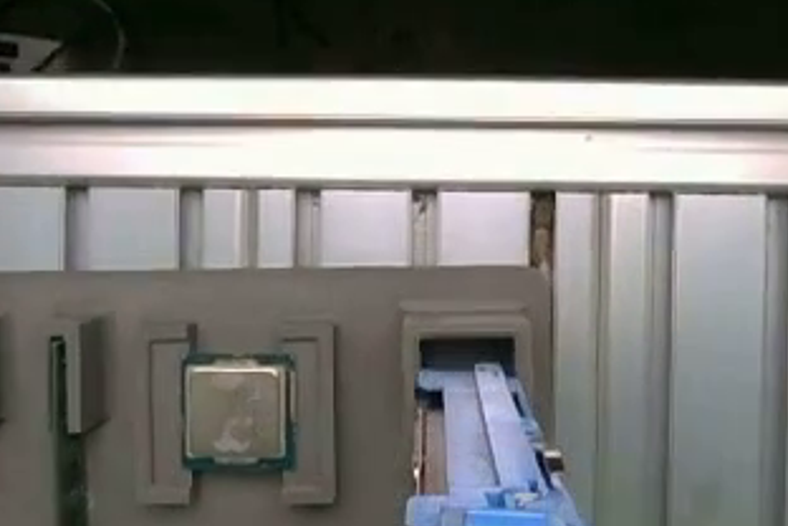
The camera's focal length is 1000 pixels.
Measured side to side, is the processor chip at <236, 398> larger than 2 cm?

yep

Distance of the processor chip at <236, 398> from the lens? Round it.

~0.32 m

